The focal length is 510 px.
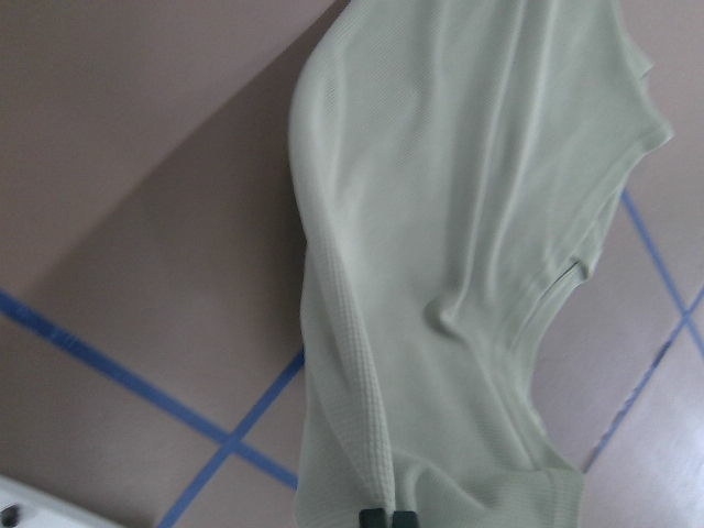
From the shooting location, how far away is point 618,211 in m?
0.525

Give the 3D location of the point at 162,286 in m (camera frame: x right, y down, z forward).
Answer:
(-0.118, 0.012, 0.316)

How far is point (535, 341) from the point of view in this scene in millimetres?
465

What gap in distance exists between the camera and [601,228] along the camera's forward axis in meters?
0.500

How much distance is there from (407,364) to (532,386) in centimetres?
17.7

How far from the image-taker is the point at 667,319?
60.6 cm

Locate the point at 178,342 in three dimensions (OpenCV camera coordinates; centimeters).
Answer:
(-11.1, 4.8, 32.8)

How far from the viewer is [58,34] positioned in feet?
0.884

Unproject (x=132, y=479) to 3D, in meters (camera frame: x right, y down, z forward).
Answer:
(-0.142, 0.137, 0.329)

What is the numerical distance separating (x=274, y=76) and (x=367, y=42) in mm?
70

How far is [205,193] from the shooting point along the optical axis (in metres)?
0.319

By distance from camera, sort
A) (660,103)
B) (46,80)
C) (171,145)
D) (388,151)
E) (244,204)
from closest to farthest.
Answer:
(46,80) → (171,145) → (244,204) → (388,151) → (660,103)

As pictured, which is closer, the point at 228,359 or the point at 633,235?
the point at 228,359

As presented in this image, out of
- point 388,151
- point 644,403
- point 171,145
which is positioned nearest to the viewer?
point 171,145

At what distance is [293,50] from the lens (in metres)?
0.331

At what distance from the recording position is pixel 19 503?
27.8 cm

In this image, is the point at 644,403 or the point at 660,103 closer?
the point at 660,103

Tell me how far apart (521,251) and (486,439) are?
6.35 inches

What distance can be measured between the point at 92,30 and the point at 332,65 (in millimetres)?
141

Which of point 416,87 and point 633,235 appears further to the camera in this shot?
point 633,235

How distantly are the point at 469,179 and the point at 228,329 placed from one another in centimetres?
21.4

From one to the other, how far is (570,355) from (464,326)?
0.171 meters

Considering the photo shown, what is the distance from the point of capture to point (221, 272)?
0.333 metres
